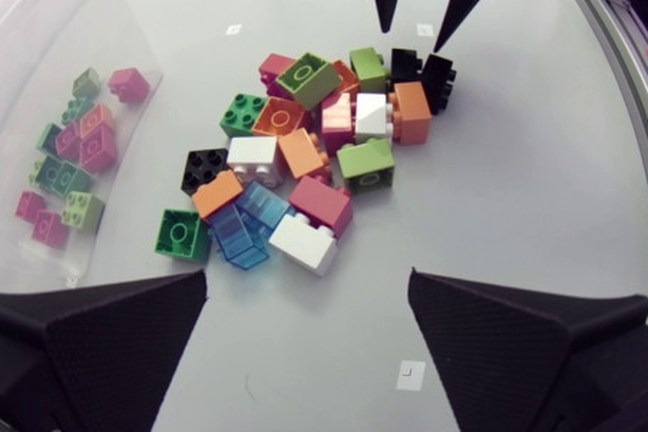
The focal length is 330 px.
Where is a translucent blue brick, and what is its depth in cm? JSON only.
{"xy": [241, 243], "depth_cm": 18.4}
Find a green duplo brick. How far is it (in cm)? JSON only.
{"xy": [184, 241], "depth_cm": 20.2}
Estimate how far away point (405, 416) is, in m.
0.155
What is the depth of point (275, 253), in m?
0.210
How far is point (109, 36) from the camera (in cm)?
21.2
